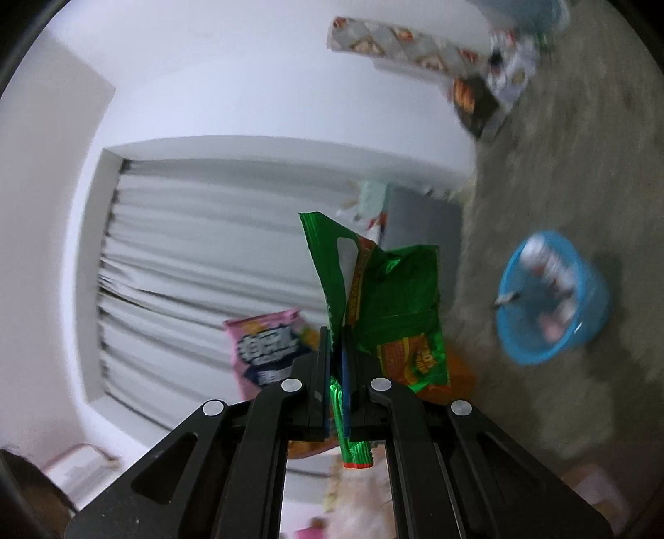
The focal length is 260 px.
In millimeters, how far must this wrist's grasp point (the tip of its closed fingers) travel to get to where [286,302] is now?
1282

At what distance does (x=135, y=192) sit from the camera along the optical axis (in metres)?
1.331

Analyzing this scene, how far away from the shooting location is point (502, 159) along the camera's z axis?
2.741 feet

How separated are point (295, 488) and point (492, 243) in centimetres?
178.9

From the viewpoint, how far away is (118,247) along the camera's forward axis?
4.359 feet

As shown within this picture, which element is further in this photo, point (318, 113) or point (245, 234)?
point (245, 234)

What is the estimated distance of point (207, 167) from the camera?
1381 millimetres

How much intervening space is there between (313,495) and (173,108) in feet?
8.344

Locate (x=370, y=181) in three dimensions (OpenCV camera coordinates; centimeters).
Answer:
(15.6, -46.3, 122.1)

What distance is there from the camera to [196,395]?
1.322 metres

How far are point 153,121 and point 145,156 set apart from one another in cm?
28.2

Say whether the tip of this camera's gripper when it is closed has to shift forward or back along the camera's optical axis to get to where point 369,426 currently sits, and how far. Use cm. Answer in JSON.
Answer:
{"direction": "back", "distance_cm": 6.3}

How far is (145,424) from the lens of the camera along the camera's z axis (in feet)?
4.031

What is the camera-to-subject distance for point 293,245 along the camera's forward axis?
1.439m

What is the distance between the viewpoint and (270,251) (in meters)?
1.420

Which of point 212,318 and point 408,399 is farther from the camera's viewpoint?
point 212,318

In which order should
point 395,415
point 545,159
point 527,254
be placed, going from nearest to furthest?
point 395,415 < point 527,254 < point 545,159

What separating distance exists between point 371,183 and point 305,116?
0.466 meters

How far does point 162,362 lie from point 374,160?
173.8 cm

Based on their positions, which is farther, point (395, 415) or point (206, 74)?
point (206, 74)

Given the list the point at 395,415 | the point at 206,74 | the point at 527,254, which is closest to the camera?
the point at 395,415

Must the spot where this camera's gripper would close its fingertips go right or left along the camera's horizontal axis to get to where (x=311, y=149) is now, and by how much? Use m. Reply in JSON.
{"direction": "left", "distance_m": 0.137}

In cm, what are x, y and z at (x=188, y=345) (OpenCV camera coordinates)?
(-91.0, 42.9, 133.3)

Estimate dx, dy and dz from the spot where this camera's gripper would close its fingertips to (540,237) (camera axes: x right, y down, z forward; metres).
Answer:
(0.378, -0.107, 0.246)

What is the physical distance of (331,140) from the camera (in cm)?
106.6

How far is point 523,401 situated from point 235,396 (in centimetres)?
145.0

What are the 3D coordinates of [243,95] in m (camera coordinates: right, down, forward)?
(-0.501, -0.940, 1.048)
